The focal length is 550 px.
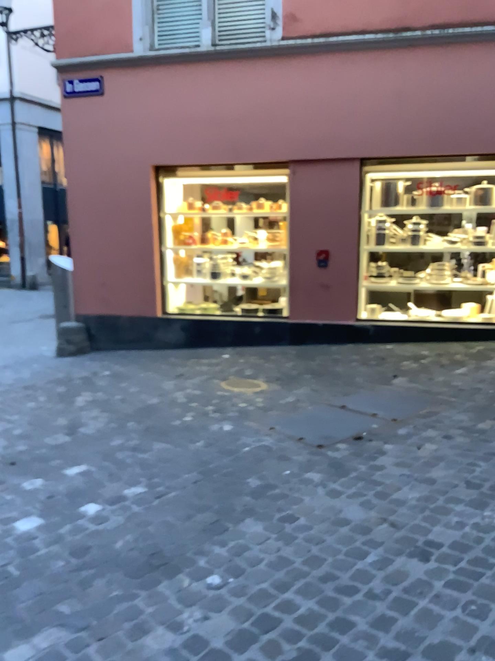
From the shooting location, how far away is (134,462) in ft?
10.9

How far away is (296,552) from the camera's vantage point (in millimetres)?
2201

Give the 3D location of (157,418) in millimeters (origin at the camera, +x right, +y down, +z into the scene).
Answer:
(-674, 717, 4160)

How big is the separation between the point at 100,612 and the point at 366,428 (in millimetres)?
2184

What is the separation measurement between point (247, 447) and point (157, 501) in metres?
0.83

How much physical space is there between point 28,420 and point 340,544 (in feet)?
9.59

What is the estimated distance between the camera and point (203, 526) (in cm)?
247

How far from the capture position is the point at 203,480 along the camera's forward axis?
2992 mm

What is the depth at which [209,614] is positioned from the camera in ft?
6.13

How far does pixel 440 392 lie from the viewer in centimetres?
437

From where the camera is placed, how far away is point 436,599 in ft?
6.07

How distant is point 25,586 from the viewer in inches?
83.3

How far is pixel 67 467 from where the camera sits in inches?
130

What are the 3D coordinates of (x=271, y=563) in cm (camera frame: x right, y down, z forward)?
(9, 93, 214)

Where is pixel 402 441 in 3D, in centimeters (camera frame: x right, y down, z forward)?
(95, 72, 336)

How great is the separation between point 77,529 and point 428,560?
5.04 feet
